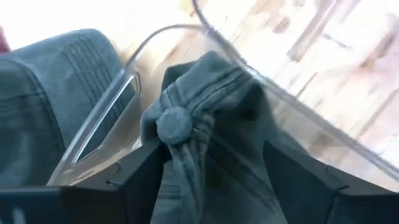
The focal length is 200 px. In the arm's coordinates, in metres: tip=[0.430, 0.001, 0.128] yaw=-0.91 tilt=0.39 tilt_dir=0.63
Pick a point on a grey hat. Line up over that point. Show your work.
Grey hat: at (212, 112)
Going straight down, the gripper lands at: (218, 146)
Gap right in the image ≈ -0.004 m
Gap up in the image ≈ 0.019 m
Image right, in the arm's axes = (cos(yaw), sin(yaw)) = (cos(-0.91), sin(-0.91)) = (0.614, -0.790)
Image up, in the arm's axes = (-sin(yaw), cos(yaw)) = (0.790, 0.614)
Move = gap right · image right + gap up · image up = -0.004 · (0.614, -0.790) + 0.019 · (0.790, 0.614) = (0.013, 0.015) m
Goal = tip + move = (0.430, 0.001) + (0.013, 0.015) = (0.443, 0.016) m
Length of the move = √(0.013² + 0.015²) = 0.01985 m
Lined up to begin with (within 0.02 m)? 0.01985 < 0.02, so yes
